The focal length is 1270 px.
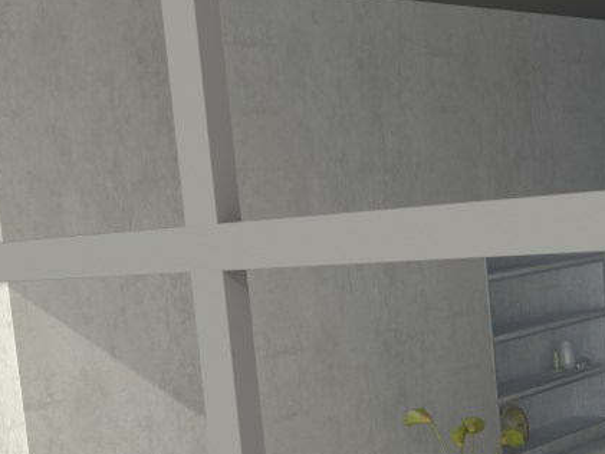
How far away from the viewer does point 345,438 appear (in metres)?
4.38

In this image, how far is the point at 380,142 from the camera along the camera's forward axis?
4.61 m

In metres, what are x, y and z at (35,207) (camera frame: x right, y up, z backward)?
(-0.72, 0.05, -3.52)

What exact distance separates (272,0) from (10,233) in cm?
129

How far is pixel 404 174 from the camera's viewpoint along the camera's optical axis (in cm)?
471

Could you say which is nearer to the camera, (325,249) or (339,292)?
(325,249)

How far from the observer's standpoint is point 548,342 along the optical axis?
5.76 m

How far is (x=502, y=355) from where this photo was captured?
18.0ft

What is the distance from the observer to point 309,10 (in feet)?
14.4

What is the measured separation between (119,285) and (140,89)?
579 mm

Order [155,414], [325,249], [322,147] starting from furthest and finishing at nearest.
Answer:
[322,147] → [155,414] → [325,249]

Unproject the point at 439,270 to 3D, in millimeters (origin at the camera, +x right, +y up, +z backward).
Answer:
(520, -166, -4828)

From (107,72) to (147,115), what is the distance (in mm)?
179

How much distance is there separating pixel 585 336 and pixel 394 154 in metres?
1.69

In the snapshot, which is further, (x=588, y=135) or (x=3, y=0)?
(x=588, y=135)

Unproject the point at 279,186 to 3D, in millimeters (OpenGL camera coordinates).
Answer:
(-73, 132, -4220)

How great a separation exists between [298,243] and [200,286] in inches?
6.0

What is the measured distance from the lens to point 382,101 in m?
4.64

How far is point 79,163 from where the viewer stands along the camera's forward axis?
3.64 m

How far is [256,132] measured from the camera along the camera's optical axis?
4.16 meters

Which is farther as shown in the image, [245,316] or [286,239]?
[245,316]

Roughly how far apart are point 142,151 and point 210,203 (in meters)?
2.50

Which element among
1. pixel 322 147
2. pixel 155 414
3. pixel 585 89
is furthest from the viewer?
pixel 585 89
